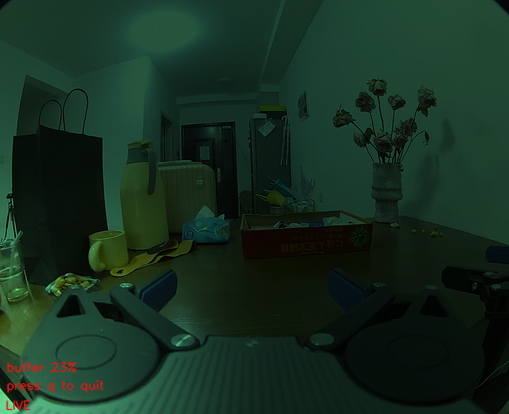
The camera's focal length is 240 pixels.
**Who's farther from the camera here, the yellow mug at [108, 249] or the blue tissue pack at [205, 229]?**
The blue tissue pack is farther.

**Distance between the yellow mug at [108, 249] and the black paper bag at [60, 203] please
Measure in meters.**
Looks like 0.15 m.

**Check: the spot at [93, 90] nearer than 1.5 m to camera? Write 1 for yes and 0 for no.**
0

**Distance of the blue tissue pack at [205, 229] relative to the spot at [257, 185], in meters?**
Around 2.72 m, point to point.

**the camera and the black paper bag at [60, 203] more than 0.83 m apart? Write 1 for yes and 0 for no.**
0

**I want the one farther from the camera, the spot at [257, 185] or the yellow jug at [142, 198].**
The spot at [257, 185] is deeper.

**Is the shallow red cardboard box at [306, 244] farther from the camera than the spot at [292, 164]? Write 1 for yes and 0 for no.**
0

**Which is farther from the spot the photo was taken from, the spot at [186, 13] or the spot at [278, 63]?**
That would be the spot at [278, 63].

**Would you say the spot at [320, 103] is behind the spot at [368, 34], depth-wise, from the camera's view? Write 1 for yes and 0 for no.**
1

